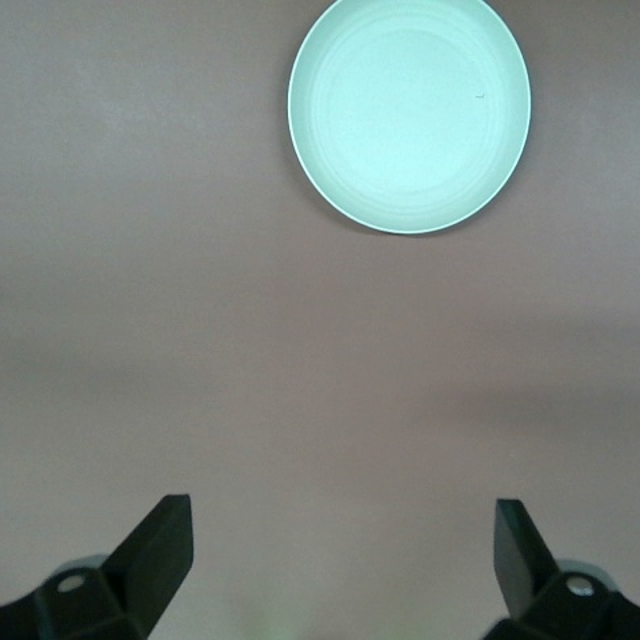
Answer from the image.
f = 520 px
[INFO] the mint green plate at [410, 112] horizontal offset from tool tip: Right 41 mm
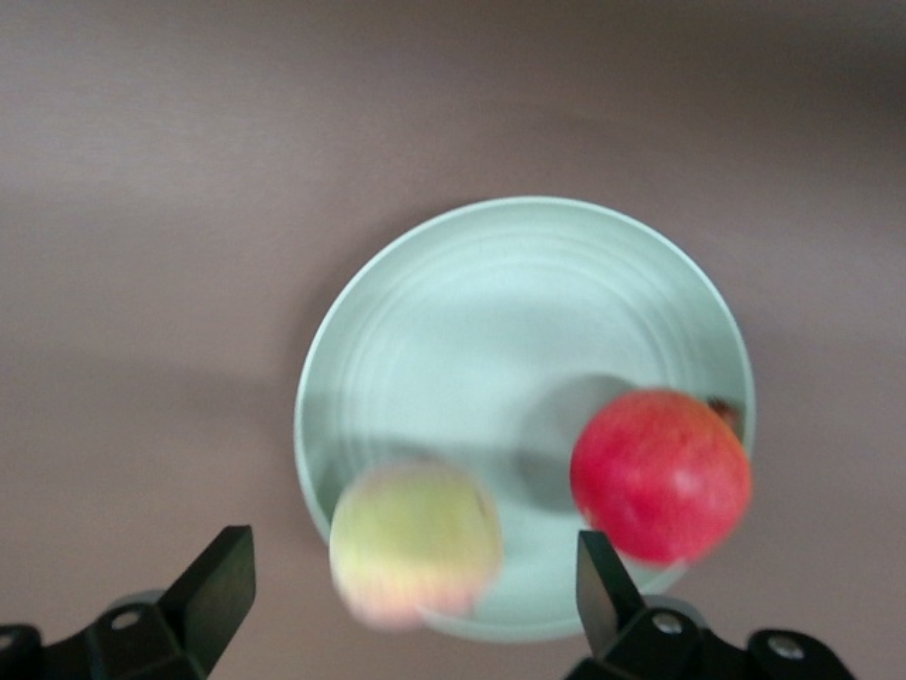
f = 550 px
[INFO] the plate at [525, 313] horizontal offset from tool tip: Right 48 mm
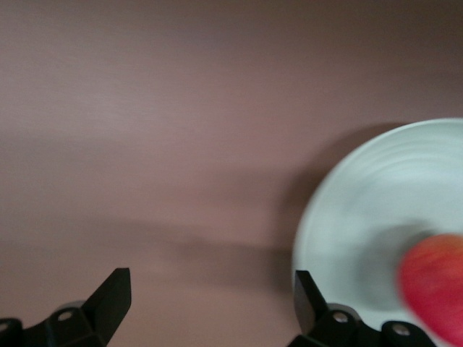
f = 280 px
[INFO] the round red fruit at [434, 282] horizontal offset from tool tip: Right 157 mm
